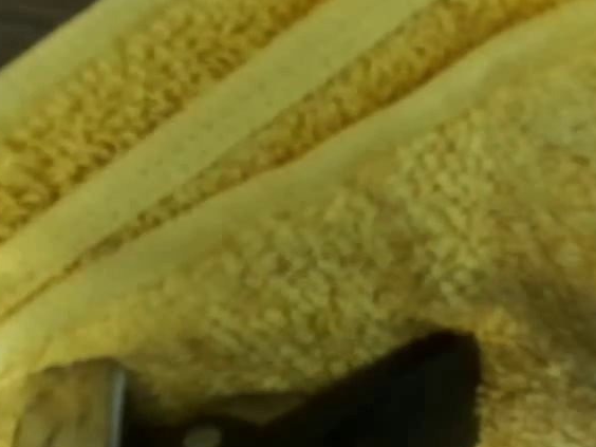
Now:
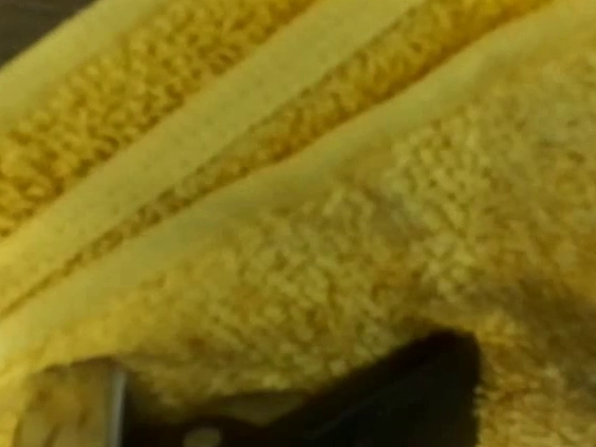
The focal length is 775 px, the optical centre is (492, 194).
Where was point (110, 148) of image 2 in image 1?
moved
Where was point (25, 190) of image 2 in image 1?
moved
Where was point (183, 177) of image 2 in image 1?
moved
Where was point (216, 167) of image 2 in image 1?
moved
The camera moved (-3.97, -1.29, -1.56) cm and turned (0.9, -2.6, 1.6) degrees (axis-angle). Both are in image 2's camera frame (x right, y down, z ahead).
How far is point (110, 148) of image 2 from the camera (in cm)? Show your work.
Same point in image 1: it moved, so can't triangulate
Depth by eye ≈ 10.5 cm
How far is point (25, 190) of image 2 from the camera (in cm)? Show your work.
Same point in image 1: it moved, so can't triangulate
Depth by eye ≈ 10.5 cm
